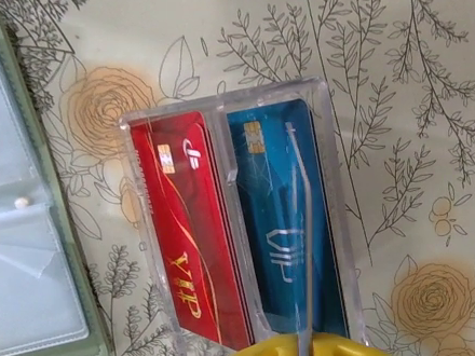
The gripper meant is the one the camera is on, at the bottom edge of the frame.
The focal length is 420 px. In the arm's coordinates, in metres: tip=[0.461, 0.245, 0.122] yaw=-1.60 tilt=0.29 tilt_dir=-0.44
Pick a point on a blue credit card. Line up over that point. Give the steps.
Blue credit card: at (271, 186)
Where the gripper would land: (282, 263)
Gap right in the picture ≈ -0.003 m
Gap up in the picture ≈ 0.029 m
Picture right, in the arm's axes = (cos(yaw), sin(yaw)) = (cos(-1.60), sin(-1.60)) = (-0.029, -1.000)
Picture up, in the arm's axes = (-sin(yaw), cos(yaw)) = (1.000, -0.029)
Move = gap right · picture right + gap up · picture up = -0.003 · (-0.029, -1.000) + 0.029 · (1.000, -0.029) = (0.029, 0.002) m
Goal = tip + move = (0.461, 0.245) + (0.029, 0.002) = (0.490, 0.247) m
Distance to move = √(0.029² + 0.002²) = 0.029 m
Lined up before moving (within 0.02 m)? 0.029 ≥ 0.02, so no
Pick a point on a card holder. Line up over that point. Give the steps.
Card holder: at (14, 299)
Where the gripper would land: (282, 263)
Gap right in the picture ≈ -0.116 m
Gap up in the picture ≈ -0.024 m
Picture right, in the arm's axes = (cos(yaw), sin(yaw)) = (cos(-1.60), sin(-1.60)) = (-0.029, -1.000)
Picture up, in the arm's axes = (-sin(yaw), cos(yaw)) = (1.000, -0.029)
Move = gap right · picture right + gap up · picture up = -0.116 · (-0.029, -1.000) + (-0.024) · (1.000, -0.029) = (-0.021, 0.117) m
Goal = tip + move = (0.461, 0.245) + (-0.021, 0.117) = (0.440, 0.362) m
Distance to move = √((-0.021)² + 0.117²) = 0.119 m
Lined up before moving (within 0.02 m)? 0.119 ≥ 0.02, so no
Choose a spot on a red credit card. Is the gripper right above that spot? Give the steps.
Red credit card: at (173, 146)
Where the gripper would land: (282, 263)
Gap right in the picture ≈ -0.037 m
Gap up in the picture ≈ 0.043 m
Picture right, in the arm's axes = (cos(yaw), sin(yaw)) = (cos(-1.60), sin(-1.60)) = (-0.029, -1.000)
Picture up, in the arm's axes = (-sin(yaw), cos(yaw)) = (1.000, -0.029)
Move = gap right · picture right + gap up · picture up = -0.037 · (-0.029, -1.000) + 0.043 · (1.000, -0.029) = (0.044, 0.036) m
Goal = tip + move = (0.461, 0.245) + (0.044, 0.036) = (0.505, 0.281) m
Distance to move = √(0.044² + 0.036²) = 0.057 m
Lined up (within 0.02 m)? 0.057 ≥ 0.02, so no
